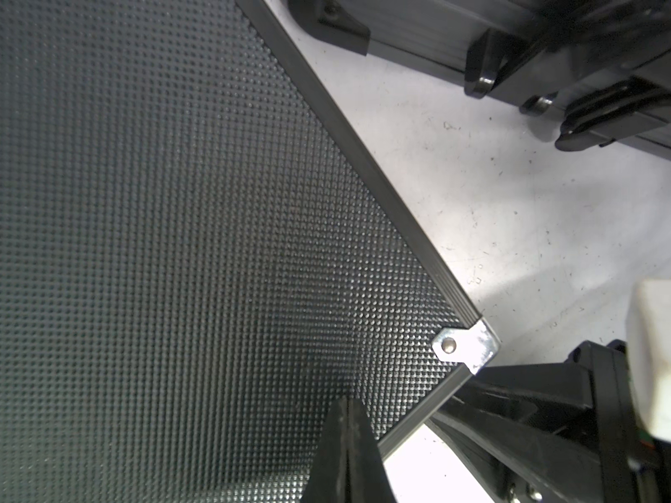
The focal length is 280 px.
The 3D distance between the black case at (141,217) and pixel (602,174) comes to 22.7 cm.
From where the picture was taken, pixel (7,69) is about 7.4 cm away.
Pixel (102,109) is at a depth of 7.7 cm.
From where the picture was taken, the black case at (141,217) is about 7.9 cm away.
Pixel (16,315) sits 7.9 cm from the camera.
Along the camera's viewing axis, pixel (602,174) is 16.3 cm out.
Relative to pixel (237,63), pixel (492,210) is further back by 7.5 cm.
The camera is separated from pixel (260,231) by 8.2 cm.
